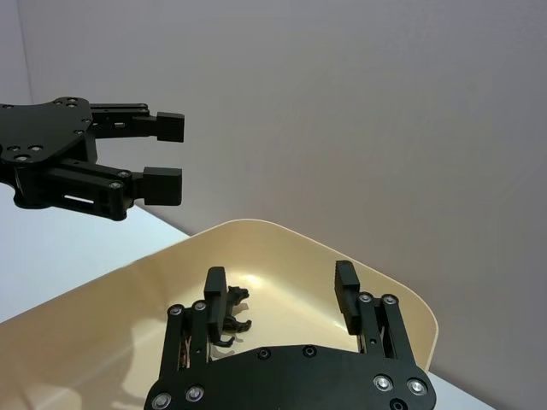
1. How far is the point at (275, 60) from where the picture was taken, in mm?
341
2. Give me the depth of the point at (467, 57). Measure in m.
0.256
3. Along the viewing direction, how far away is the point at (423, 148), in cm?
29.3
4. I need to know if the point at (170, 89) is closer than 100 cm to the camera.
Yes.
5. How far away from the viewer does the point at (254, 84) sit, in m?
0.365
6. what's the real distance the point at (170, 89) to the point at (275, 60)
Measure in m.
0.164
